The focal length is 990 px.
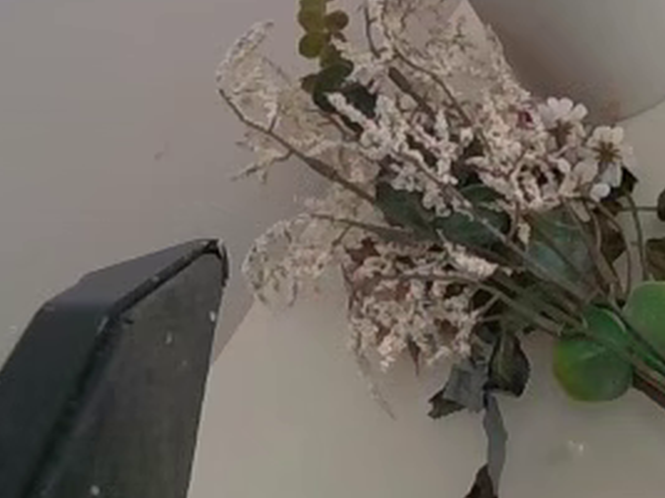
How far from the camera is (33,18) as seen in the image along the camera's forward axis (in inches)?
24.70

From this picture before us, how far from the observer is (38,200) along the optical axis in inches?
20.35

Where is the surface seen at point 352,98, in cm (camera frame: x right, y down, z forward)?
(0.7, -4.9, 31.9)

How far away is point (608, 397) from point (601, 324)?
0.023 meters

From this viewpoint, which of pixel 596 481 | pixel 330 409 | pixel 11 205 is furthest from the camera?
pixel 11 205

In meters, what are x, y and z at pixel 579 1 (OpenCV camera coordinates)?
(0.079, -0.080, 0.305)

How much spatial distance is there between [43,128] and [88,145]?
1.88 inches

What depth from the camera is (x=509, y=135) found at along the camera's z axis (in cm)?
29.7

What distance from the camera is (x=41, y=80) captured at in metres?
0.581

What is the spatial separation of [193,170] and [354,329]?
0.562 feet

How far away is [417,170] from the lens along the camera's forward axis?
290 millimetres

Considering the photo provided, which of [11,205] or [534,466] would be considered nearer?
[534,466]

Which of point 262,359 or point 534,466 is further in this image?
point 262,359

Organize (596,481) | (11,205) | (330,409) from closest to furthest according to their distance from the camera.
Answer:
(596,481), (330,409), (11,205)

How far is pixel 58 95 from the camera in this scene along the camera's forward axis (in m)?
0.562

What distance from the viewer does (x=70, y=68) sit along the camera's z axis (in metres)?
0.569

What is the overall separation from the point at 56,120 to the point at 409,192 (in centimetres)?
31.0

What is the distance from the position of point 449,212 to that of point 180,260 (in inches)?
7.78

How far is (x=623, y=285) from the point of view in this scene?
29.3cm

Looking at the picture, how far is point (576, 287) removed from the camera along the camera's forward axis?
27.8 centimetres

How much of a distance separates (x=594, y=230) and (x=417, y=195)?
5.5 cm

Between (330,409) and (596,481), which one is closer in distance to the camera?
(596,481)

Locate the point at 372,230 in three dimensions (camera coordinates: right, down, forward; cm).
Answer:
(1.3, -0.6, 31.2)
